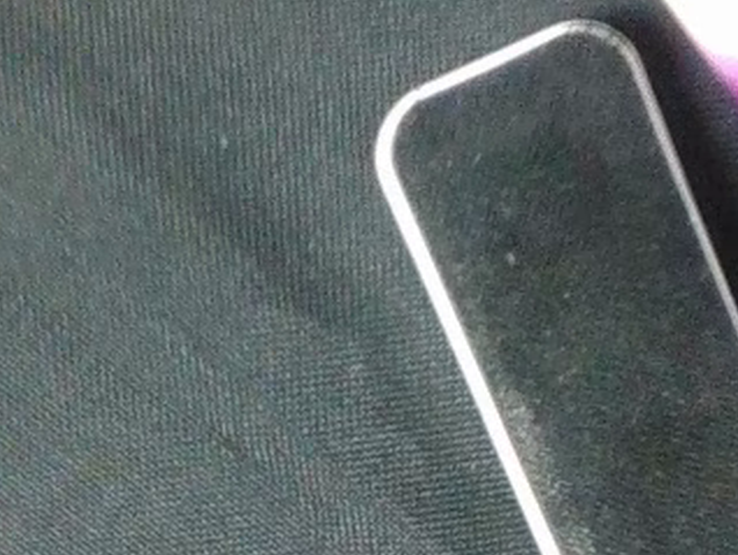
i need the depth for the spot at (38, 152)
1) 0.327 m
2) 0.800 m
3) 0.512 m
1) 0.327 m
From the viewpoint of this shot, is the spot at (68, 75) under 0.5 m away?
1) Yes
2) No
1) Yes
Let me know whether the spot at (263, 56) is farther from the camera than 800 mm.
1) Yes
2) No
2) No
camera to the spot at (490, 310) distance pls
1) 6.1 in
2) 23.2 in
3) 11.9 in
3) 11.9 in
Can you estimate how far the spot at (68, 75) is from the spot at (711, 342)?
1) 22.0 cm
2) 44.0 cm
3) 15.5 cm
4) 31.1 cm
3) 15.5 cm
